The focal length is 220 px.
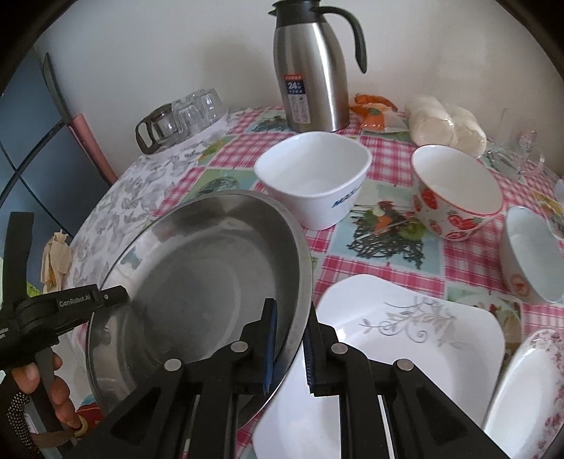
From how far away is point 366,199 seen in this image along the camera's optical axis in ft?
0.791

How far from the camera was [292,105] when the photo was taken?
1.068ft

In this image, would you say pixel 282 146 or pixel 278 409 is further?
pixel 282 146

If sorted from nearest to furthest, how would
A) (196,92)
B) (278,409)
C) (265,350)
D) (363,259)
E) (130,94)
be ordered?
(265,350), (278,409), (363,259), (196,92), (130,94)

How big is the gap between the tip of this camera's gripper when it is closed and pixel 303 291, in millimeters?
30

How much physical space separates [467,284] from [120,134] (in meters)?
1.378

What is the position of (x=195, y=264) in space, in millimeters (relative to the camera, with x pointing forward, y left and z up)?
(173, 77, -14)

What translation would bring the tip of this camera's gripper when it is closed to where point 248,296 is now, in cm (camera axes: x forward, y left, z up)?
(1.9, 2.7, 0.3)

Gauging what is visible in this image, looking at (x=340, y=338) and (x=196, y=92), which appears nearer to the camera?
(x=340, y=338)

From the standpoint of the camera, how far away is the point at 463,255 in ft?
0.574

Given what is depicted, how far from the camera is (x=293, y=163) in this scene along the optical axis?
250 mm

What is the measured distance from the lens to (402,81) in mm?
338

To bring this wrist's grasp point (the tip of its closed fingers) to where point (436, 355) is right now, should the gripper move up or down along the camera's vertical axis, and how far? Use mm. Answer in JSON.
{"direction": "down", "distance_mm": 50}

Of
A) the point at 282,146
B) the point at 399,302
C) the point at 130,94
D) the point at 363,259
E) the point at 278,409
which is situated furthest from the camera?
the point at 130,94

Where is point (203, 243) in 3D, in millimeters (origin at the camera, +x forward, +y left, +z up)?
(181, 72, 5)

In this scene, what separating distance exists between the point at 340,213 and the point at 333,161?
0.076 m

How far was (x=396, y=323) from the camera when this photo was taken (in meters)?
0.149

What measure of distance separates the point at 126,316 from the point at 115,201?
39.2cm

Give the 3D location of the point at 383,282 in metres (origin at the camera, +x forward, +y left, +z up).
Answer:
(0.153, -0.075, -0.026)

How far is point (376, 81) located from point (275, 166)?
405 mm

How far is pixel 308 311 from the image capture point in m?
0.098

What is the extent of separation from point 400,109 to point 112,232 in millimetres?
704

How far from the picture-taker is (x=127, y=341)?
0.504 feet

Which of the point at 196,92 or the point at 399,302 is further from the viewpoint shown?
the point at 196,92

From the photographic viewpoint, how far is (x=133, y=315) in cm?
16.6

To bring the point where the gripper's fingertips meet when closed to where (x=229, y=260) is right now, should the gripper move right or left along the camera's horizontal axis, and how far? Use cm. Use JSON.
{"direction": "left", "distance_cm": 4.5}

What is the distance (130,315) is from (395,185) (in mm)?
339
